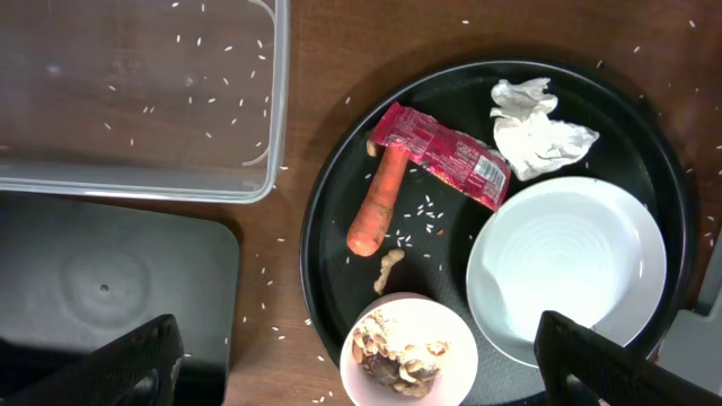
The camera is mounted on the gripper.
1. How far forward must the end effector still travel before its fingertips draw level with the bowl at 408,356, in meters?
It's 0.171 meters.
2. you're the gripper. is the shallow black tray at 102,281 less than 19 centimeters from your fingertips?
No.
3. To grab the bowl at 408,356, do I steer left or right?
Pretty sure it's right.
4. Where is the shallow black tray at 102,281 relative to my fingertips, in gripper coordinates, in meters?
Go 0.249 meters to the left, 0.147 meters down and 0.208 meters forward.
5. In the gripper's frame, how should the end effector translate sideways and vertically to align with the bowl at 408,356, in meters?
To line the gripper up with the bowl at 408,356 in its own frame, it should move 0.044 meters to the right and 0.204 meters down.
